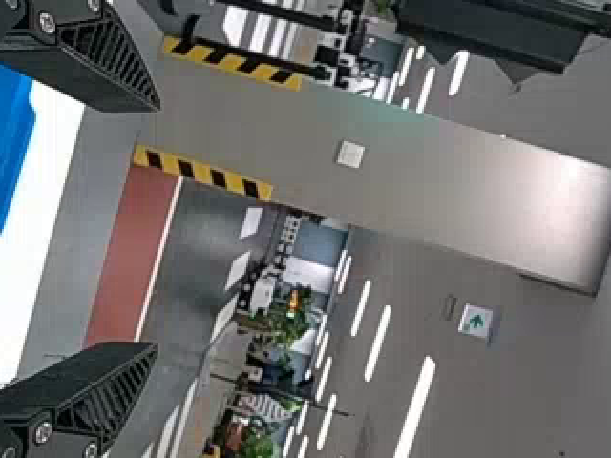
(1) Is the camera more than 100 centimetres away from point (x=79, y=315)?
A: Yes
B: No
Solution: A
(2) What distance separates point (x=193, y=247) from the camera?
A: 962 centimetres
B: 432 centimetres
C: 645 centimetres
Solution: B
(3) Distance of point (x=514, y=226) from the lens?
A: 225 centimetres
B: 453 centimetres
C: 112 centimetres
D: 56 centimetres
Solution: A
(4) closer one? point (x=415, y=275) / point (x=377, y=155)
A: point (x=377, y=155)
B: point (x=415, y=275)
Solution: A
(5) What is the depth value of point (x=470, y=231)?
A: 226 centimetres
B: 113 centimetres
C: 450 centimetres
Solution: A
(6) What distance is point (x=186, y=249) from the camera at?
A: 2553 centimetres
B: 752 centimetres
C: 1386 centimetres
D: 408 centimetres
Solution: D
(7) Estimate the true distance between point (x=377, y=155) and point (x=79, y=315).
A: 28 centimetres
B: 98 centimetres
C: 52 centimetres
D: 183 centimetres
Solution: D
